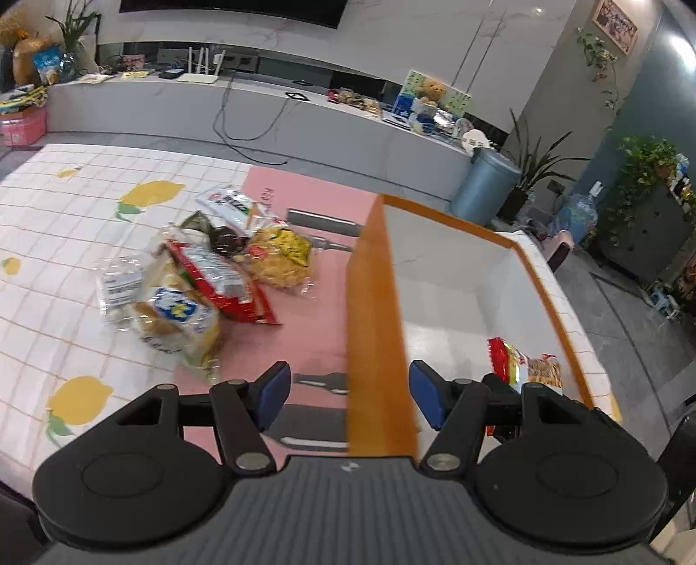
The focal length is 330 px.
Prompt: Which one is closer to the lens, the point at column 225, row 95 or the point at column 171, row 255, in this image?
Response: The point at column 171, row 255

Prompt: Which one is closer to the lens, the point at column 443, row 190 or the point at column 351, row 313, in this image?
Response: The point at column 351, row 313

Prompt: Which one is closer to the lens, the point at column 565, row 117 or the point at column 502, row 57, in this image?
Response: The point at column 502, row 57

